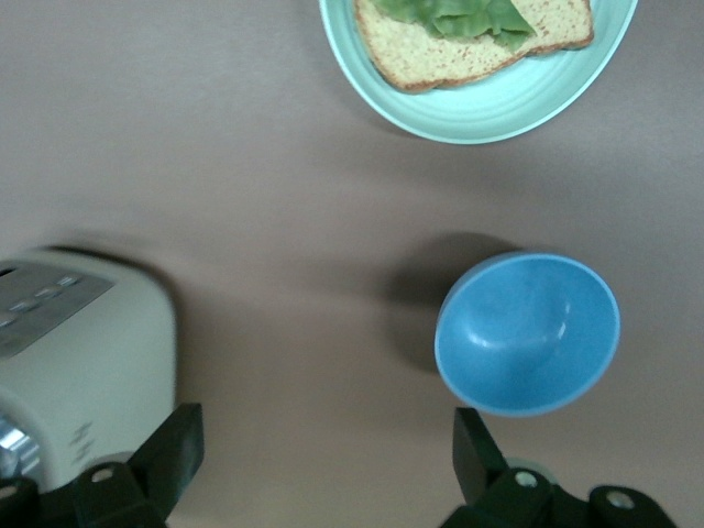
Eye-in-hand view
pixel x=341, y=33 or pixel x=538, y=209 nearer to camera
pixel x=341, y=33

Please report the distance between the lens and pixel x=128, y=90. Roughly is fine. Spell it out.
thirty-one centimetres

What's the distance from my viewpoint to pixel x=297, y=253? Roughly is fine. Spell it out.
thirty-five centimetres

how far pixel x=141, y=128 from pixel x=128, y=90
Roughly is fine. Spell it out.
three centimetres

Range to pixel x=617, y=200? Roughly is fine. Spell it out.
thirty-three centimetres

